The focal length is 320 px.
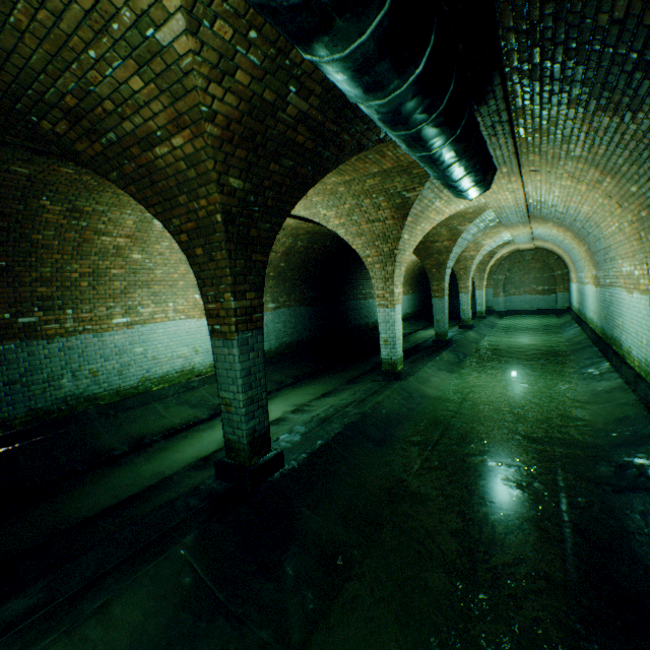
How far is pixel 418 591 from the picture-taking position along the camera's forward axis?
9.62 ft

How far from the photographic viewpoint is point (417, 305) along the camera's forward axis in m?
25.4

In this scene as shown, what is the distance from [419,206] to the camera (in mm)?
6820

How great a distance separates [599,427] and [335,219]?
6337 millimetres

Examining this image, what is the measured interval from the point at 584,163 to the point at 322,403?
21.6 feet

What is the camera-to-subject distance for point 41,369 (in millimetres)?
6230

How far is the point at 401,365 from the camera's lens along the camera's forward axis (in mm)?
8352

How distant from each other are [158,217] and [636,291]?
846 cm

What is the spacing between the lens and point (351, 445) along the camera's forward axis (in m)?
5.16

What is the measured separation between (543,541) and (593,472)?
1.53 m

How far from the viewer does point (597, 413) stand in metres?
5.91

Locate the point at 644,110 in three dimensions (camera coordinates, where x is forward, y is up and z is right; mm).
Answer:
(3145, 2078, 3090)

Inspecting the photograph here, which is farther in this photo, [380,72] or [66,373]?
[66,373]

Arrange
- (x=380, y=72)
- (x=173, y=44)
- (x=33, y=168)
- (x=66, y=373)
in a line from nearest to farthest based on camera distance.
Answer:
(x=380, y=72), (x=173, y=44), (x=33, y=168), (x=66, y=373)

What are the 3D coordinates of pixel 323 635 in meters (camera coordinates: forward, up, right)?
(2.62, -2.50, -0.01)

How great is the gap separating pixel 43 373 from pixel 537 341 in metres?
16.7

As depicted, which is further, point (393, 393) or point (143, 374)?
point (143, 374)

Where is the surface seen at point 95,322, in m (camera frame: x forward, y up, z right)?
(6.98, 0.05, -4.92)

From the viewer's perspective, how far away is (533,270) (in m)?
23.1

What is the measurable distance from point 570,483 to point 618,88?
14.3 feet

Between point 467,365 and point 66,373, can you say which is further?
point 467,365

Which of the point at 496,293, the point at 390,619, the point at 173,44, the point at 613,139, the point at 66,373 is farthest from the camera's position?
the point at 496,293

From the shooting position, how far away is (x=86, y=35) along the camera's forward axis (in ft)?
7.59
